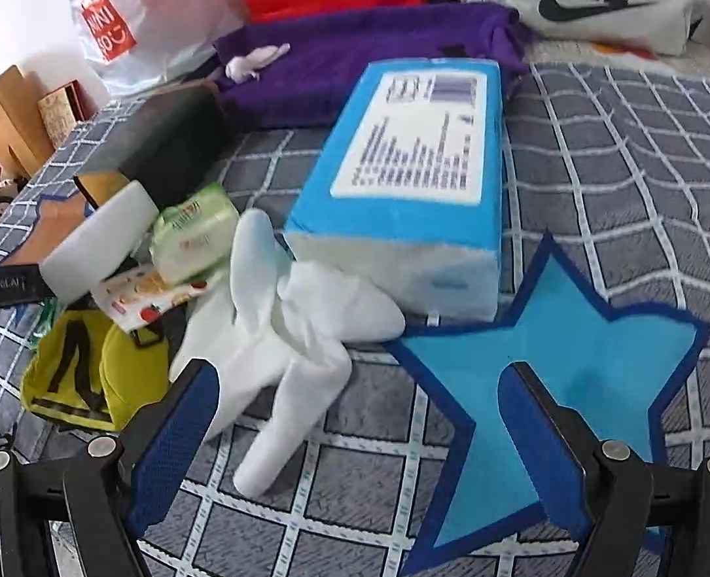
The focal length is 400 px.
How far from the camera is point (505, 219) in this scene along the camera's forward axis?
0.21 metres

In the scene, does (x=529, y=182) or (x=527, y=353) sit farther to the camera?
(x=529, y=182)

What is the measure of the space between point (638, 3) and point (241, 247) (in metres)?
0.46

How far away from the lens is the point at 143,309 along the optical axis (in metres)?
0.19

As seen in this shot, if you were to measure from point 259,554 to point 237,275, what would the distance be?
0.13 m

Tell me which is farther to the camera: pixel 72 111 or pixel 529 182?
pixel 72 111

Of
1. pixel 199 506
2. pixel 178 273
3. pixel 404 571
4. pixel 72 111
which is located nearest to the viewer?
pixel 404 571

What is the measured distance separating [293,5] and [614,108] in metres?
0.39

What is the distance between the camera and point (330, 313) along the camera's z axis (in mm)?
169

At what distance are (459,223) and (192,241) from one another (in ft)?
0.44

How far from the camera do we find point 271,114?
0.995 ft

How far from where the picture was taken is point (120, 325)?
0.593 ft

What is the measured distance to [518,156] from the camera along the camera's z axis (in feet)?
0.79

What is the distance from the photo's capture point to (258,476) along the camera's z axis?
0.15m

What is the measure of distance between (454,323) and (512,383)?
0.08 metres

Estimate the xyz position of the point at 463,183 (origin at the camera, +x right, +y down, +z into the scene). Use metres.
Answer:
(0.045, -0.043, 0.158)

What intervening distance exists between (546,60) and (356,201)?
1.007 ft

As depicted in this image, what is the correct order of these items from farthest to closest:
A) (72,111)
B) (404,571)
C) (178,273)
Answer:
(72,111) > (178,273) > (404,571)

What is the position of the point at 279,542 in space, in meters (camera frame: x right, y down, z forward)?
(-0.032, 0.107, 0.142)

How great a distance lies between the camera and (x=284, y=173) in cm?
28.1

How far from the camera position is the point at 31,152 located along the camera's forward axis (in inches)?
28.64

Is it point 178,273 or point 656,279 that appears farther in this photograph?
point 178,273

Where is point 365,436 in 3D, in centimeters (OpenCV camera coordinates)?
(0.4, 6.3, 16.4)
